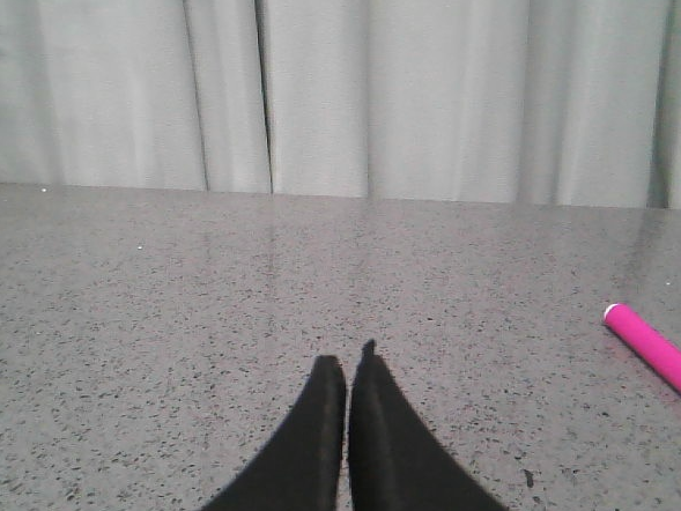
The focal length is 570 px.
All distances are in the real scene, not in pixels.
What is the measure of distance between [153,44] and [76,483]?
0.462 meters

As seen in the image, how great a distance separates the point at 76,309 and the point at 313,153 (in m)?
0.301

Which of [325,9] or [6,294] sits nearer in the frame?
[6,294]

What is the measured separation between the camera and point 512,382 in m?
0.298

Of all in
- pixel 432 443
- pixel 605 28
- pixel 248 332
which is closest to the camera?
pixel 432 443

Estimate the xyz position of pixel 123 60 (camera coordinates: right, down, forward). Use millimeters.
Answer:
(-221, -199, 582)

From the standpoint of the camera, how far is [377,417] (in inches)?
3.48

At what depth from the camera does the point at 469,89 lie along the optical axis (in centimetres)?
55.4

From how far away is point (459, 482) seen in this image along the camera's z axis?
0.073m

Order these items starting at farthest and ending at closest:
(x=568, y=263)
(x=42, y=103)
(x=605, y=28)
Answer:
1. (x=42, y=103)
2. (x=605, y=28)
3. (x=568, y=263)

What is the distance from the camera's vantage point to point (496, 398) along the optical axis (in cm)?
28.4

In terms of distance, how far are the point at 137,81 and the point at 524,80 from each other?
1.290ft

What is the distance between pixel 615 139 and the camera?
56.7cm

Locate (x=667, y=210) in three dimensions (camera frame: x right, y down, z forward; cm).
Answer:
(33.4, -4.6, 58.1)

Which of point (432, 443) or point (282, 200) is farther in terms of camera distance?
point (282, 200)

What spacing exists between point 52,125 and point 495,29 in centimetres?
47.0

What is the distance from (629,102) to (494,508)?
58.2cm

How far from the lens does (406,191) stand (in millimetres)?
625

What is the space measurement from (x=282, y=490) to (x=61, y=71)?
2.084ft

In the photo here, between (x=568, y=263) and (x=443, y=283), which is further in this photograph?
(x=568, y=263)

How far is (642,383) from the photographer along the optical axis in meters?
0.299

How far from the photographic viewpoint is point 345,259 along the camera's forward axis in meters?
0.451

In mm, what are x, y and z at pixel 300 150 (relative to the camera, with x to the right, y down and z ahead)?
(-43, -110, 596)
